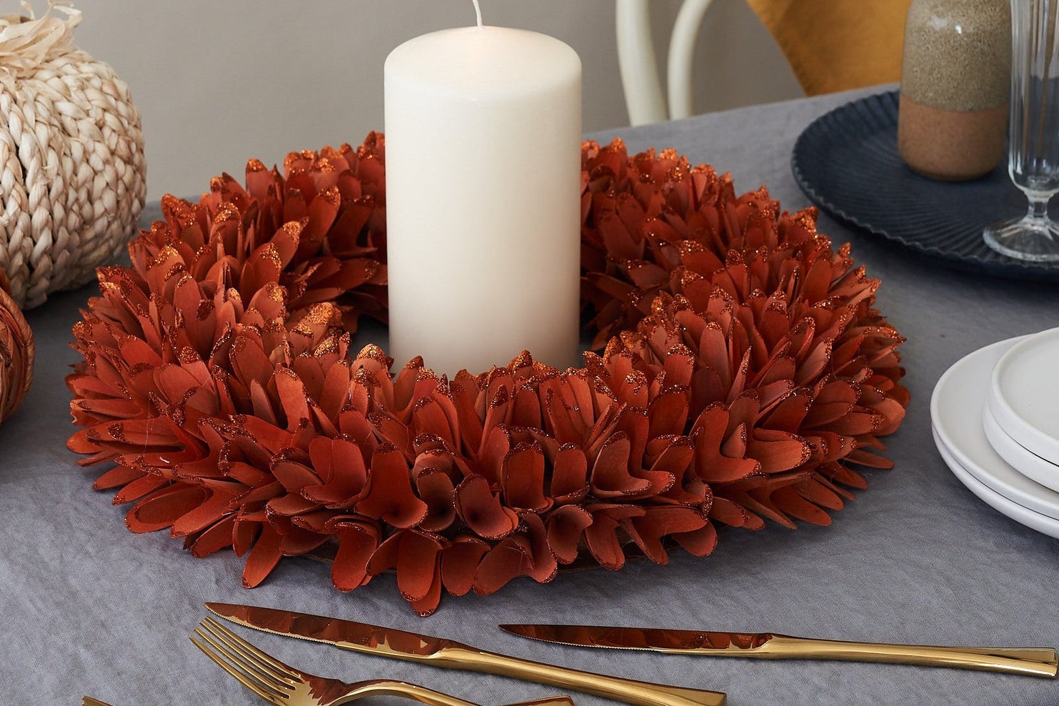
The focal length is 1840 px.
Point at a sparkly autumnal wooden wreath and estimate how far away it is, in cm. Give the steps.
Position in the image: (498, 443)
Edge pixels: (74, 391), (897, 379)
Span in the image = √((897 − 74)² + (391 − 379)²) = 823 px
Real span ≈ 33.1 cm
Distance = focal length × real span ÷ span in the image = 1840 × 33.1 ÷ 823 = 74.0 cm
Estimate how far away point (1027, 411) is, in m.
0.744
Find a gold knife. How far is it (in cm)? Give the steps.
Position in the image: (788, 648)
Edge pixels: (506, 629), (1057, 664)
Span in the image = √((1057 − 506)² + (664 − 629)²) = 552 px
Real span ≈ 20.6 cm
Distance = focal length × real span ÷ span in the image = 1840 × 20.6 ÷ 552 = 68.7 cm
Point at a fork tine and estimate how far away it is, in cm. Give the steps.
Position in the image: (253, 652)
Edge pixels: (203, 620), (299, 680)
Span in the image = √((299 − 203)² + (680 − 620)²) = 113 px
Real span ≈ 4.2 cm
Distance = focal length × real span ÷ span in the image = 1840 × 4.2 ÷ 113 = 68.4 cm
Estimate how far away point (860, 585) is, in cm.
71.9
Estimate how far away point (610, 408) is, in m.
0.716
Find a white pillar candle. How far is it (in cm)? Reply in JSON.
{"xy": [481, 197], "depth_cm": 77.5}
